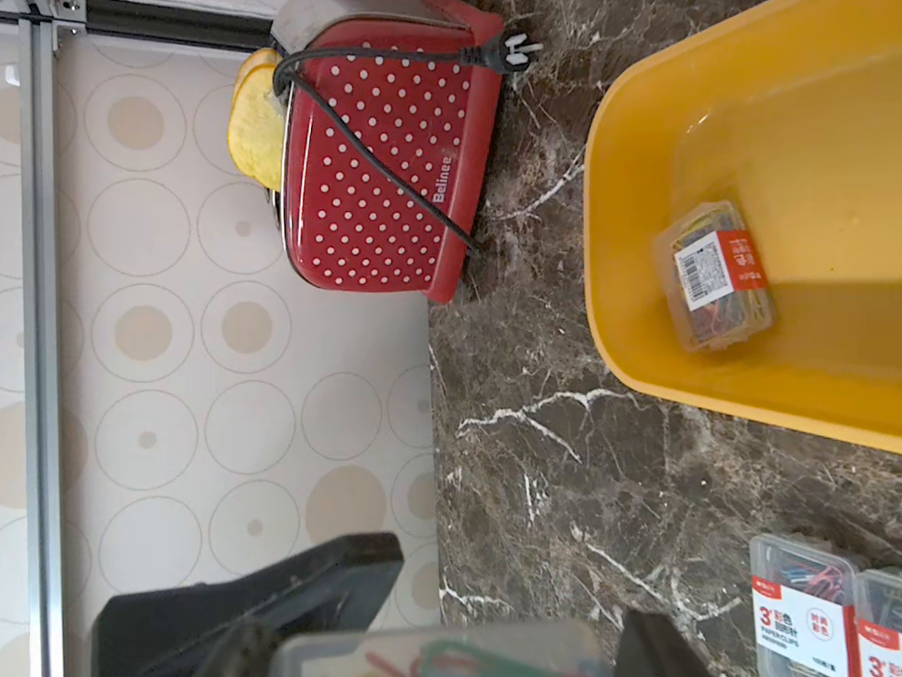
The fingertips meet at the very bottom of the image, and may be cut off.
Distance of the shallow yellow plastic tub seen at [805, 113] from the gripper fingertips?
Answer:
0.309 metres.
